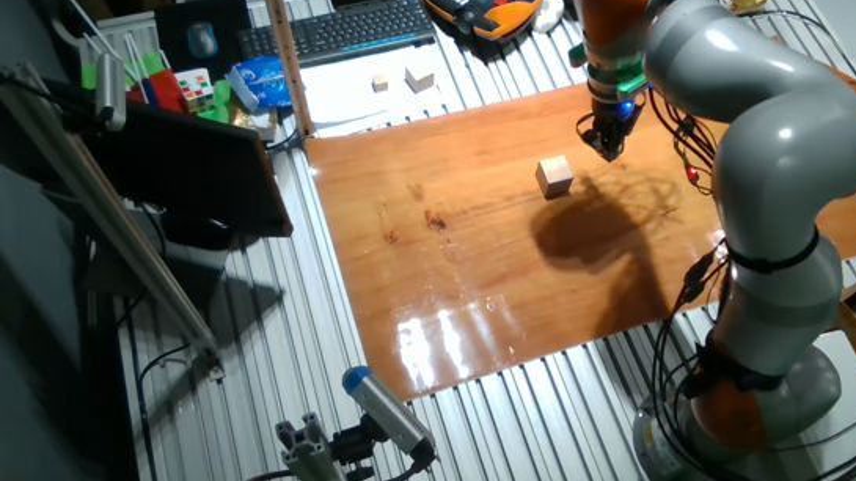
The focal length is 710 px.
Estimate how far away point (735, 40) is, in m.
0.864
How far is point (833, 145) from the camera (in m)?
0.752
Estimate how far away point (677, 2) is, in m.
0.917
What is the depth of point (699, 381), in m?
0.976
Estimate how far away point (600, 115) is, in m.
1.227
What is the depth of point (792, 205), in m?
0.768
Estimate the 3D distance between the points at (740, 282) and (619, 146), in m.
0.484
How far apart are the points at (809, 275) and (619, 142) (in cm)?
54.9
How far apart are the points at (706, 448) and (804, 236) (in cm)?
35.3
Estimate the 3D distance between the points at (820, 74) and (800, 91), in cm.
4.8
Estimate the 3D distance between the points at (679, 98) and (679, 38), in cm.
7.3
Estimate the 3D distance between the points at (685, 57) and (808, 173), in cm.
22.2
